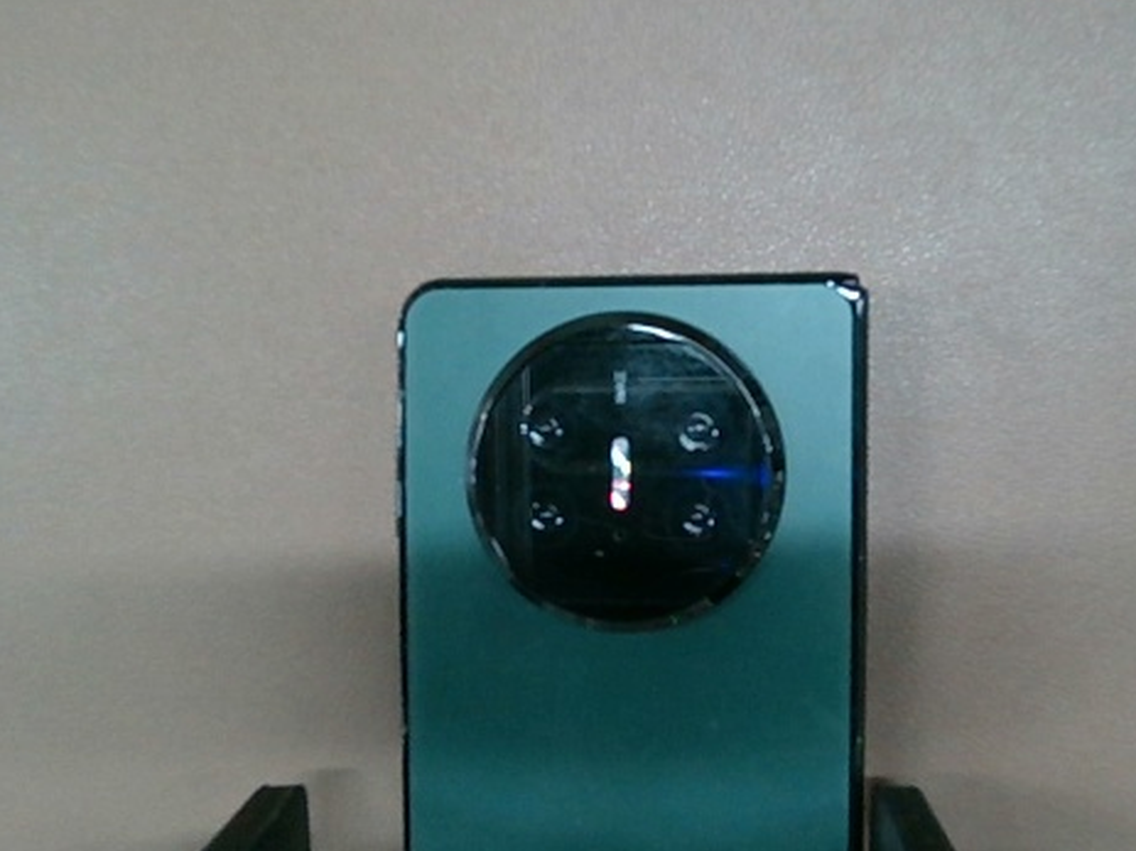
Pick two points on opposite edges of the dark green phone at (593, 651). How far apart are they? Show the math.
Real size ~ 6.9 cm
Edge pixels: (401, 651), (864, 651)
Size in pixels = 864 - 401 = 463 px
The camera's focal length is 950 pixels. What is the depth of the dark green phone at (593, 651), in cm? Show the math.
Depth = focal length * real size / size in pixels = 950 * 6.9 / 463 = 14.2 cm
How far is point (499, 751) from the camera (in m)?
0.14
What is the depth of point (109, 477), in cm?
15.9
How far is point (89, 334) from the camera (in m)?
0.16
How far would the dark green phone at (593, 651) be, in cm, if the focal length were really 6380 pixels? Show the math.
Depth = focal length * real size / size in pixels = 6380 * 6.9 / 463 = 95.1 cm
